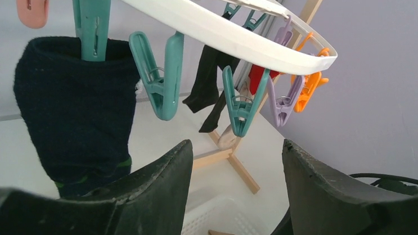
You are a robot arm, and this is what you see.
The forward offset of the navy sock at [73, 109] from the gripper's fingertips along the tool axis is 0.05 meters.
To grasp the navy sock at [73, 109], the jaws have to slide left.
